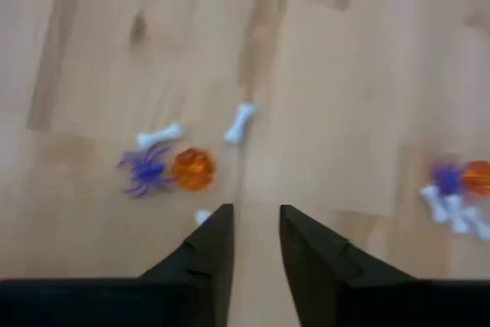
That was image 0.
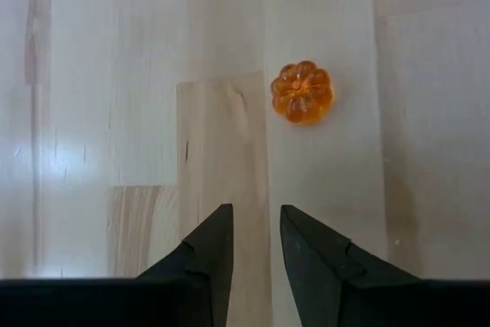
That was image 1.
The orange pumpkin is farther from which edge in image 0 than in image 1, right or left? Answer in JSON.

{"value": "right"}

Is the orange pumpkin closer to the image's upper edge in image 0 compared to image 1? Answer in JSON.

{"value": "no"}

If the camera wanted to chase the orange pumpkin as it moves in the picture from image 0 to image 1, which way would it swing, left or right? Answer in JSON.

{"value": "right"}

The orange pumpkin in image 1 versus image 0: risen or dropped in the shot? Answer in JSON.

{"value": "risen"}

